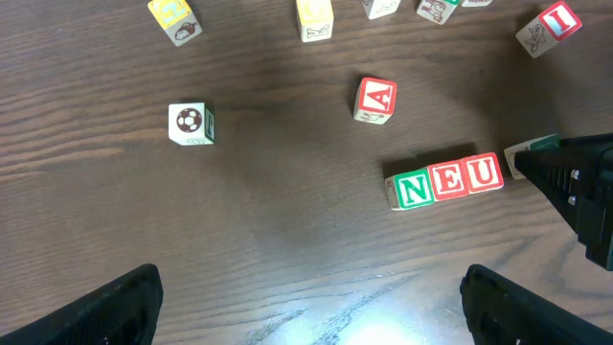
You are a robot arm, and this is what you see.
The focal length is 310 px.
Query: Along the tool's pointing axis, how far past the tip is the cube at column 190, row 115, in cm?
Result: 18.1
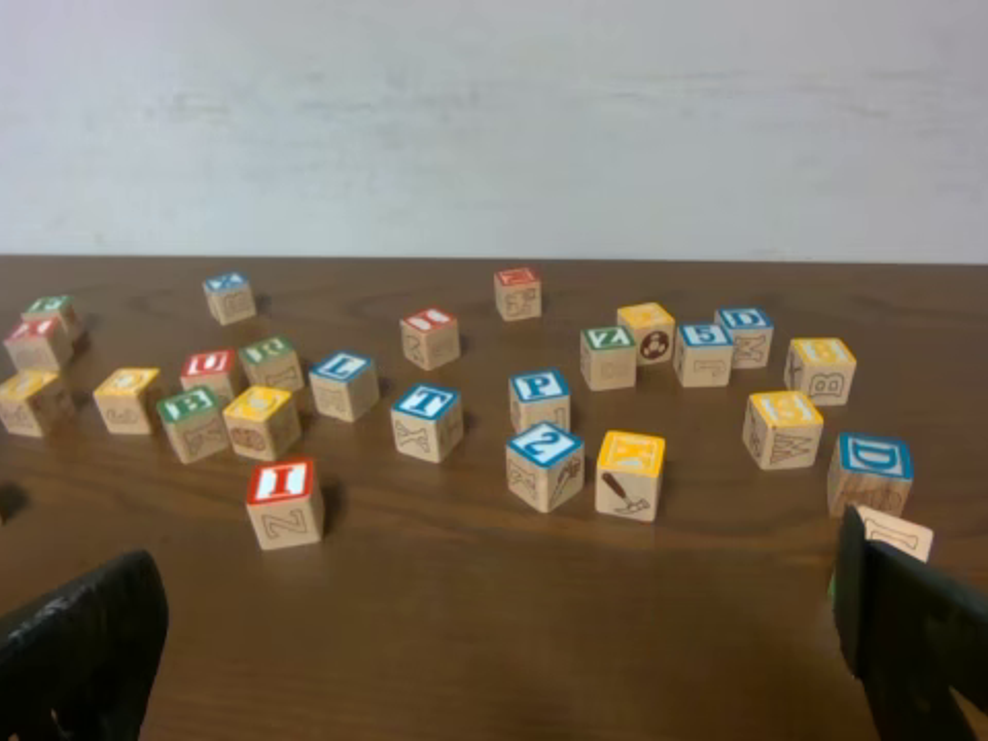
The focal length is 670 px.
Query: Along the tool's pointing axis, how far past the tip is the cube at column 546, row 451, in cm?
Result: 21.5
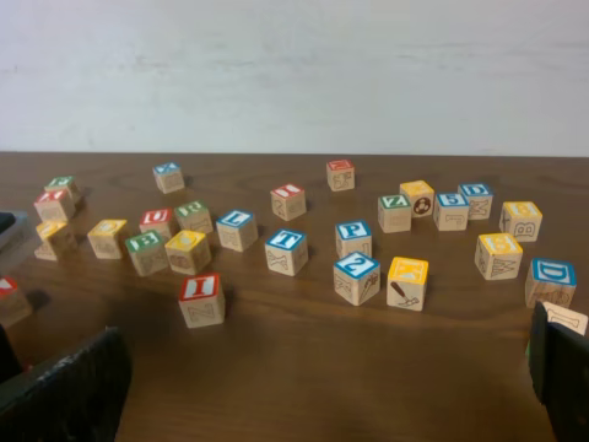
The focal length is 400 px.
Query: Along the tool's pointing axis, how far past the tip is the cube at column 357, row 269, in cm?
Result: 21.4
